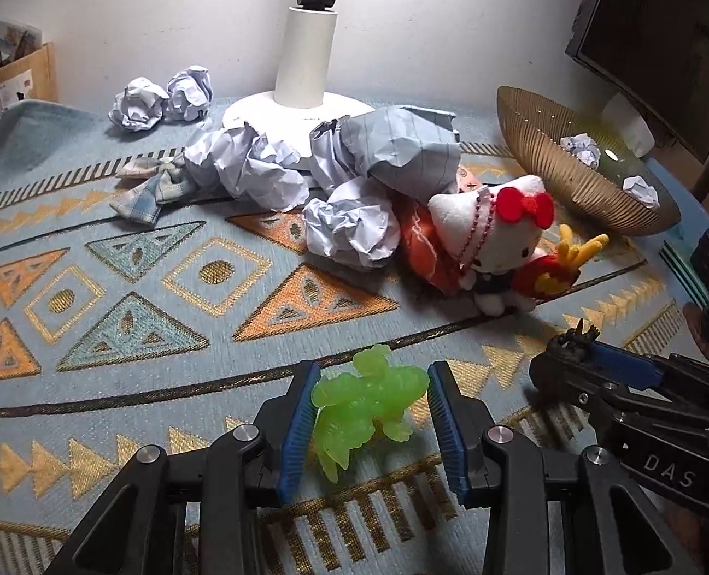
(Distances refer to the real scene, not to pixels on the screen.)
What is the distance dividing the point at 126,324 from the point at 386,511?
149 mm

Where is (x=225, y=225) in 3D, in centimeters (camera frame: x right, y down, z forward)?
(-8.0, -3.8, 19.5)

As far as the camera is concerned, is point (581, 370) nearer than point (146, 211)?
Yes

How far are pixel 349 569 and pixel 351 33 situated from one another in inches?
17.50

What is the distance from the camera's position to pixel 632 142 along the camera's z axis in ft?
1.366

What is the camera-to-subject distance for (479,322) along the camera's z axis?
0.602 ft

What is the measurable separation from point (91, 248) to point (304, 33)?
24.0 centimetres

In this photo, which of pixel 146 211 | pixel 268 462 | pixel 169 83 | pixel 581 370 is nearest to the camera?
pixel 268 462

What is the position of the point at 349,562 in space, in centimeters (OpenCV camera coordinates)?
(-0.3, 10.5, 9.6)

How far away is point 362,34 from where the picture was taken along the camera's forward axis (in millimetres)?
303

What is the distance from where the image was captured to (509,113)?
0.272m

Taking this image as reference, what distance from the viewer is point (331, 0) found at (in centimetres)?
21.6

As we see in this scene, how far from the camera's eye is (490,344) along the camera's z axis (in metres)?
0.175

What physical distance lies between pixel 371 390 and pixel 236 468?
5.3 cm

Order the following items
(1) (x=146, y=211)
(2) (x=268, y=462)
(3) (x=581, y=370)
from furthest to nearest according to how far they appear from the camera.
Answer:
(1) (x=146, y=211) → (3) (x=581, y=370) → (2) (x=268, y=462)

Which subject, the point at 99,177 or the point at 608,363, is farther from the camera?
the point at 99,177

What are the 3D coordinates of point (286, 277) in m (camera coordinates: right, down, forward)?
(-0.037, -0.005, 0.179)

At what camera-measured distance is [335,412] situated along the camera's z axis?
0.346 ft

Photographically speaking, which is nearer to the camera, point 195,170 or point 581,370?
point 581,370

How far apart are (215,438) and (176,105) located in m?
0.289

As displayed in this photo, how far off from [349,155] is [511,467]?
0.598ft

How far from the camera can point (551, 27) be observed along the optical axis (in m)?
0.326

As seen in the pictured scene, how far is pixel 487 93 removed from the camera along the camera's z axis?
1.339 ft
